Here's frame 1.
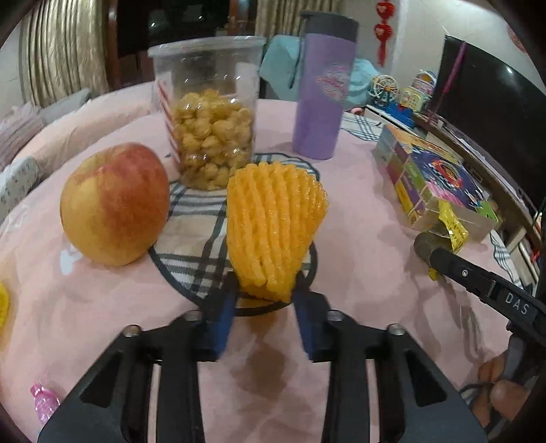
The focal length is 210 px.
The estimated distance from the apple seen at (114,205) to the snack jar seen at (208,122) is 0.108 m.
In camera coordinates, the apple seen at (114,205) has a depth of 0.094 m.
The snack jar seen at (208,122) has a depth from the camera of 0.162 m.
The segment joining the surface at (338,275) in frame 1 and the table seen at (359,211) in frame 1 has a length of 0.081 m.
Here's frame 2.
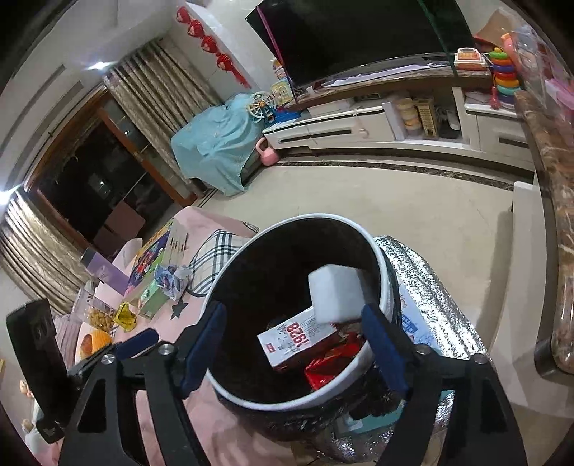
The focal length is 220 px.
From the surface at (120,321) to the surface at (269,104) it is 1.819 m.
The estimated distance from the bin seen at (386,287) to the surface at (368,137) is 1.166 m.
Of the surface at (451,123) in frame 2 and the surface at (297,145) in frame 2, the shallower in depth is the surface at (451,123) in frame 2.
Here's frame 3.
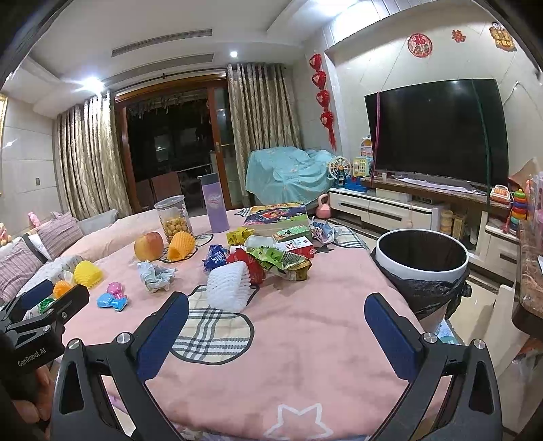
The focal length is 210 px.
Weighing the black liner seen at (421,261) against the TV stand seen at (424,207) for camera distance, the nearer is the black liner.
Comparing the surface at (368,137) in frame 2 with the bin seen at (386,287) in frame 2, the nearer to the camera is the bin seen at (386,287) in frame 2.
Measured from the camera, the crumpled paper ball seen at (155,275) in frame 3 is 0.348 m away.
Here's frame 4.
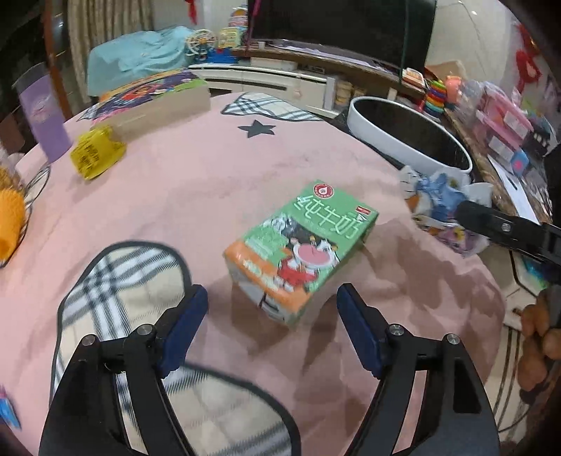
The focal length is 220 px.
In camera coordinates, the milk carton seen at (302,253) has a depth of 0.103 m.
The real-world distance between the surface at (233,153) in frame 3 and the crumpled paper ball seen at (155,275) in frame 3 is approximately 2.754 m.
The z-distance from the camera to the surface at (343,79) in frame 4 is 1.036 m.
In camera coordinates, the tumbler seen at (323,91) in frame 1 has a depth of 0.199 m.
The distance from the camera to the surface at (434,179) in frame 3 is 1.142 m.
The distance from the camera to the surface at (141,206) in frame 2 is 3.146 m.
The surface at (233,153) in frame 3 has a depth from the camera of 2.791 m.
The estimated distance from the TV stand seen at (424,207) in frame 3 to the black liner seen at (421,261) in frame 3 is 1.026 m.
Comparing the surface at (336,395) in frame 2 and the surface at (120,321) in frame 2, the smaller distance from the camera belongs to the surface at (336,395) in frame 2.
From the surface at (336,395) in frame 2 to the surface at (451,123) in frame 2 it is 1.176 m.
